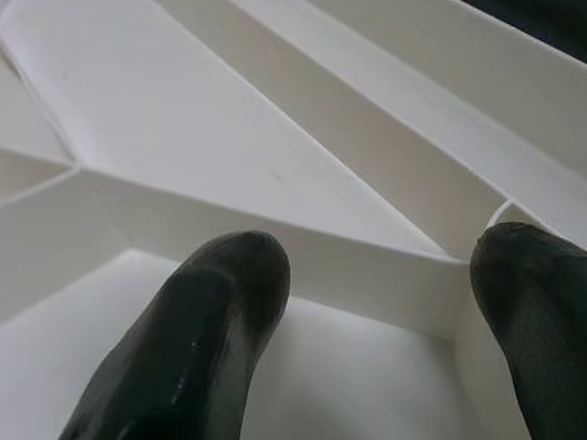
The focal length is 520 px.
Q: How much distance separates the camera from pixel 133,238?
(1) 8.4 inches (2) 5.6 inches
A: (2) 5.6 inches
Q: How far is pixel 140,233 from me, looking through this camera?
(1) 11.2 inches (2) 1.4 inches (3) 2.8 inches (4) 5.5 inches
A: (4) 5.5 inches
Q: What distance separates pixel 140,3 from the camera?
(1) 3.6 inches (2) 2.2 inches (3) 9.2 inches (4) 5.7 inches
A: (3) 9.2 inches
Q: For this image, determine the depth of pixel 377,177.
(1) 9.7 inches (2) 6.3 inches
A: (2) 6.3 inches
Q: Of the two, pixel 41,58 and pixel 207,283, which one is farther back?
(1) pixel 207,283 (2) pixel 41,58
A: (2) pixel 41,58
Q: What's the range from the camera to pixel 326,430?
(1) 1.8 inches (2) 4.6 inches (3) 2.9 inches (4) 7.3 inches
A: (2) 4.6 inches
